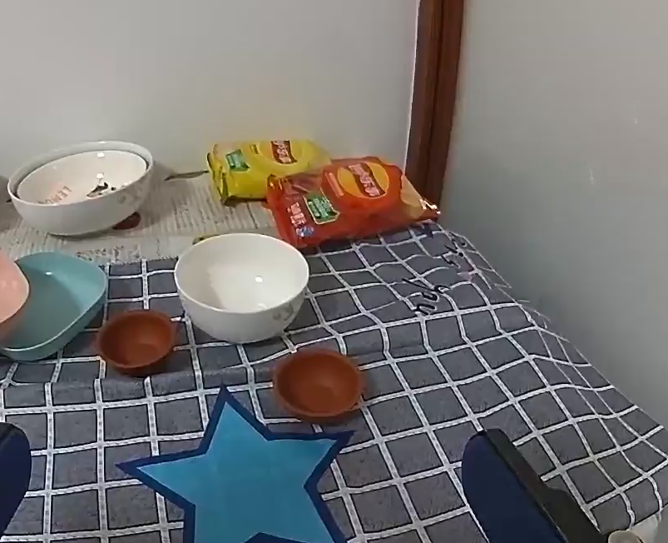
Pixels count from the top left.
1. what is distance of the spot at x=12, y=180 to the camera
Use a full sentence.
The distance between the lens and the spot at x=12, y=180 is 0.570 metres.
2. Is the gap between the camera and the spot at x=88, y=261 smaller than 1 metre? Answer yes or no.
yes
